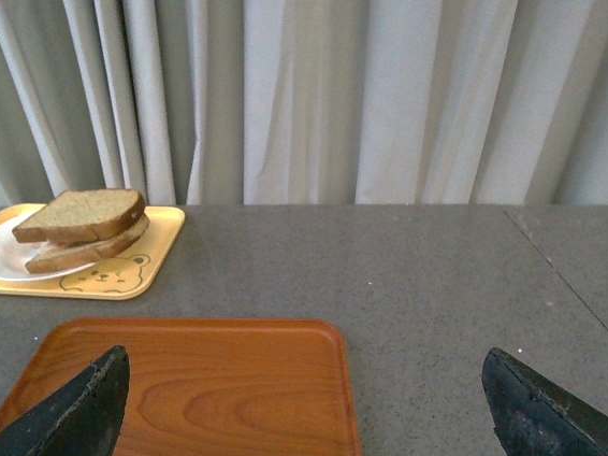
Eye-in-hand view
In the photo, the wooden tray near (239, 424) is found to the left of the gripper.
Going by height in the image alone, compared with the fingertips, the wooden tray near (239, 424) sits lower.
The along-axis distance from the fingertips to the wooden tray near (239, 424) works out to 17 cm.
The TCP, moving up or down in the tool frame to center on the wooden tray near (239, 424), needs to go 23 cm down.
